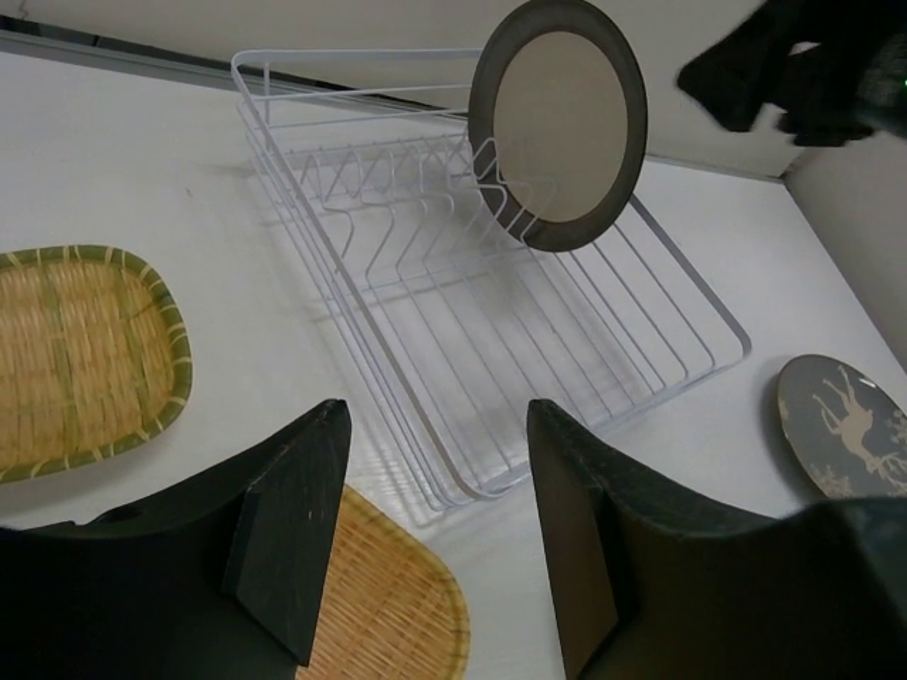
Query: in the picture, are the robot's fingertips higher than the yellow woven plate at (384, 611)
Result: yes
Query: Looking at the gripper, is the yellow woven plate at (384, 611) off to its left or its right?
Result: left
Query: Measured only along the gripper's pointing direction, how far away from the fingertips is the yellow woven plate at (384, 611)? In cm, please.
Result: approx. 1.1 cm
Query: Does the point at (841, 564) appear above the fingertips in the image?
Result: no
